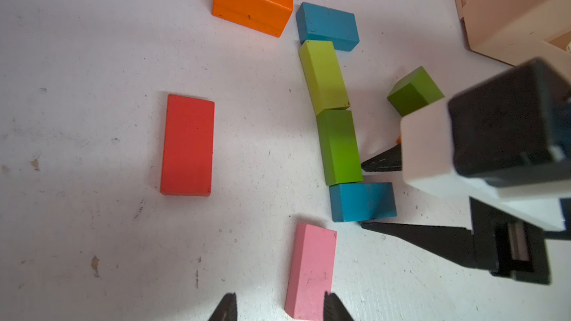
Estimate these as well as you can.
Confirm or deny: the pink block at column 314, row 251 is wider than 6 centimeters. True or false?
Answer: false
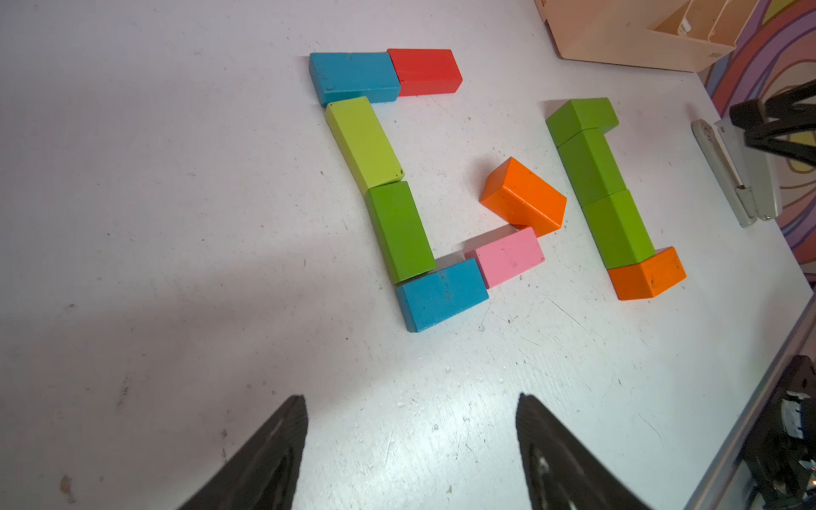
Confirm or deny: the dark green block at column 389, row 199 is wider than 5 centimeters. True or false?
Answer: false
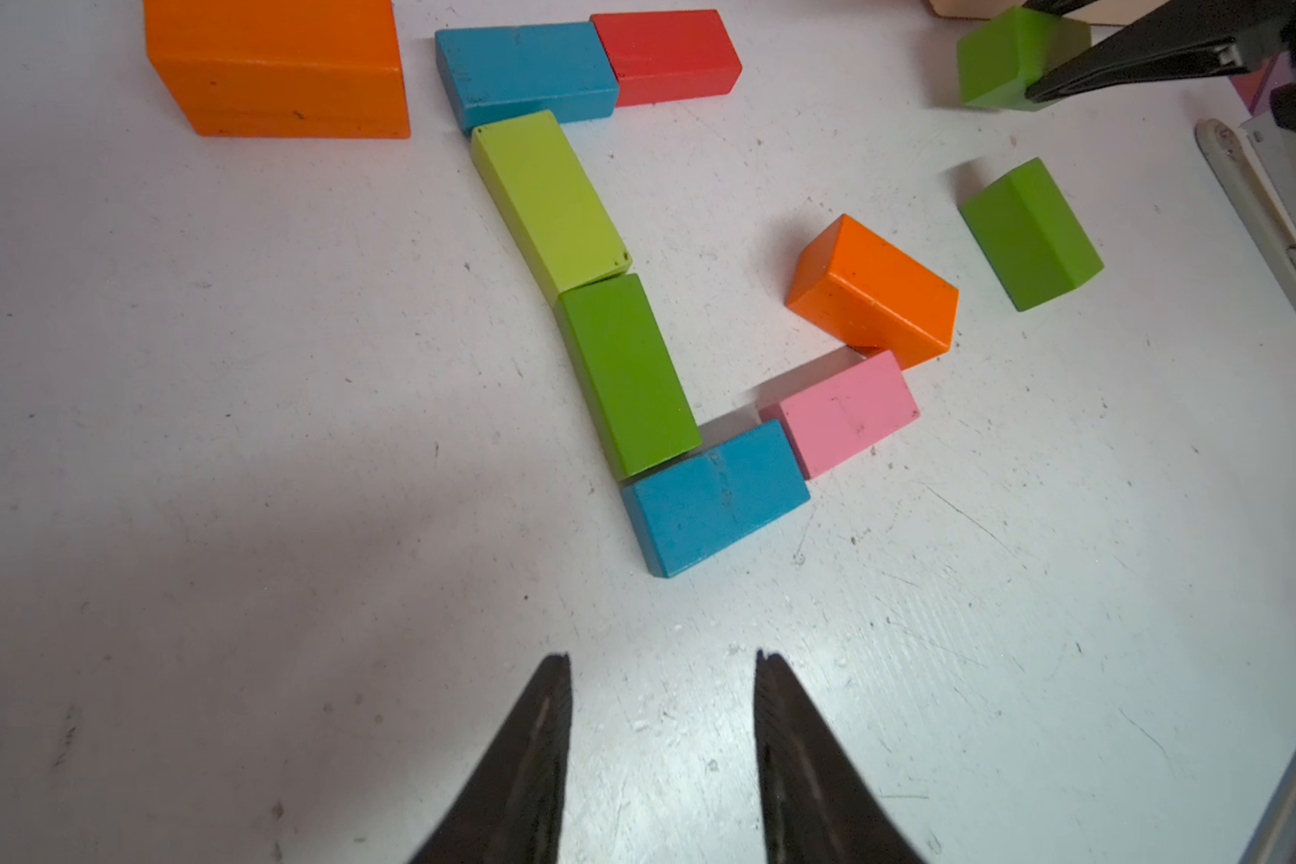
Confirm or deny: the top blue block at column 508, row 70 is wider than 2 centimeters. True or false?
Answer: true
